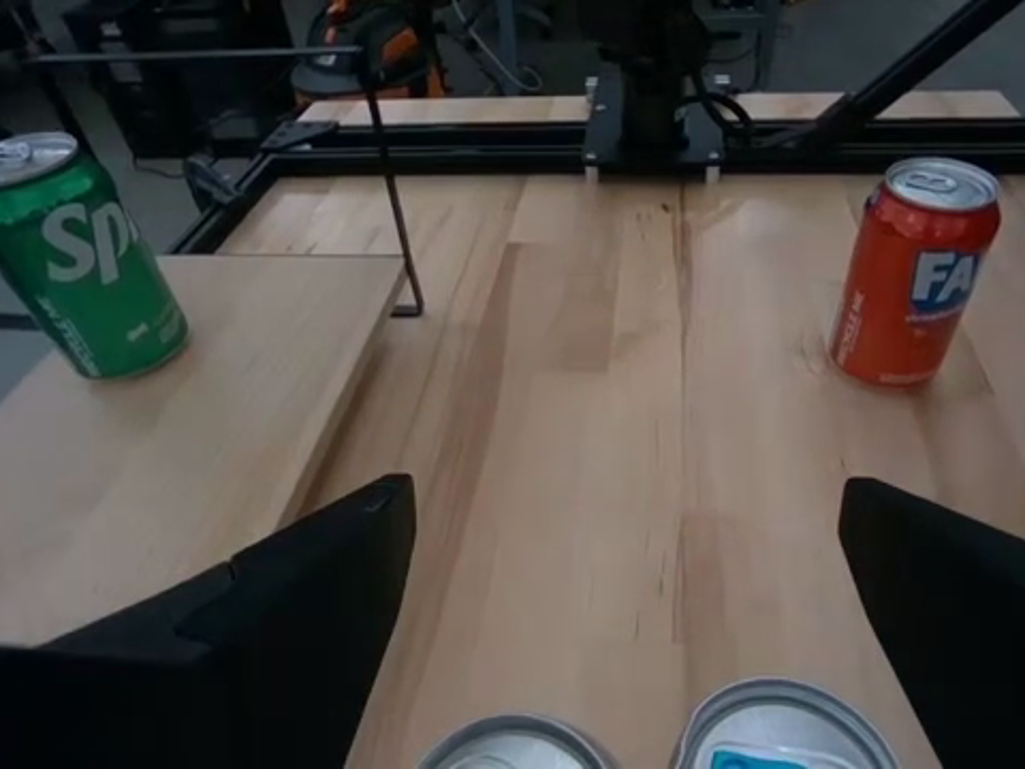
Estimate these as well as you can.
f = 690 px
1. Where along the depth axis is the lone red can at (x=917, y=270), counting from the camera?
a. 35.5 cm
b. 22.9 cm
a
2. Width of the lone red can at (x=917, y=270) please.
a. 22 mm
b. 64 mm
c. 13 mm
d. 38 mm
b
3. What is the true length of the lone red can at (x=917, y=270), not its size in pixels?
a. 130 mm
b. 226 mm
a
